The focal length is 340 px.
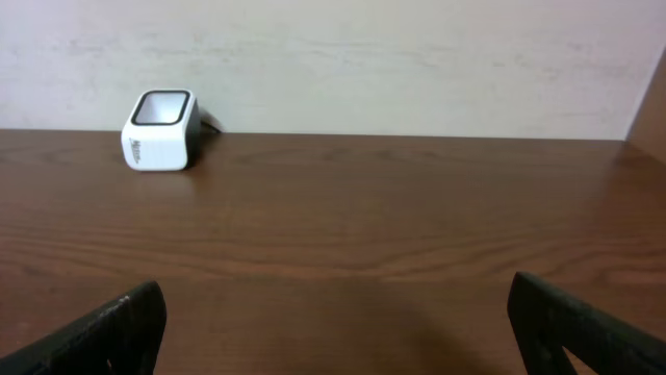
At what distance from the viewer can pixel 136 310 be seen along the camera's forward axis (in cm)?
8.0

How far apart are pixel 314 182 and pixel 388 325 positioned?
0.237 meters

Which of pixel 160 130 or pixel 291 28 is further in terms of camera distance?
pixel 291 28

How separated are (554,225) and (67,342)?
45.9 centimetres

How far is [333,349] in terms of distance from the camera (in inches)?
10.24

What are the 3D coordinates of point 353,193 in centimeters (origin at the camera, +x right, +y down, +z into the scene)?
(3.1, 0.9, 45.1)

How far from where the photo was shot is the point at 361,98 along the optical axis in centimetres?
58.2

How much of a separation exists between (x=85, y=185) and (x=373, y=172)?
0.401 meters

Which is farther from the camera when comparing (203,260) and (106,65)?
(106,65)

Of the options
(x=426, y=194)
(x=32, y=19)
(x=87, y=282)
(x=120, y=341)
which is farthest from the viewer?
(x=32, y=19)

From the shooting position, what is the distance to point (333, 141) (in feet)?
1.953

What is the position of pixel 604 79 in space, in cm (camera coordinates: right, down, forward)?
(45.9, -17.8, 56.0)

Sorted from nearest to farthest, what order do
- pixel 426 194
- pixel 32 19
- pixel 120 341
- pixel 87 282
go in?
1. pixel 120 341
2. pixel 87 282
3. pixel 426 194
4. pixel 32 19

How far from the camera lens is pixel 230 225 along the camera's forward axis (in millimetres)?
389

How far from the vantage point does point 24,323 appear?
0.276m

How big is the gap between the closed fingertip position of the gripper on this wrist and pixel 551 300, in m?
0.055

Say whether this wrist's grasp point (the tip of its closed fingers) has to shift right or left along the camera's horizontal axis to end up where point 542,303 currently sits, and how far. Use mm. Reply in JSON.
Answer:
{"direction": "right", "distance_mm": 52}

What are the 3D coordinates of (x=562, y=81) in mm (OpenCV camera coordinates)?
(390, -175, 561)

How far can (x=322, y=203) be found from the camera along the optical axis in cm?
42.9

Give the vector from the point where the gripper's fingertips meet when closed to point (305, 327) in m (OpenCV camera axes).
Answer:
(-0.020, 0.081, 0.181)

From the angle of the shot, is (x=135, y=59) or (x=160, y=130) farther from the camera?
(x=135, y=59)

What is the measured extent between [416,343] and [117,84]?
61.1 cm

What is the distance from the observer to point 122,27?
0.528 metres

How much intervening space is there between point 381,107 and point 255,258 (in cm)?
36.4

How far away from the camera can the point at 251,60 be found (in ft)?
1.814

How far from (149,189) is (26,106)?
0.361 meters

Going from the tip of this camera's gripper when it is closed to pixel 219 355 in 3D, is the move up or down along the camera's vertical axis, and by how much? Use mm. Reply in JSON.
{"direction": "down", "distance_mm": 93}
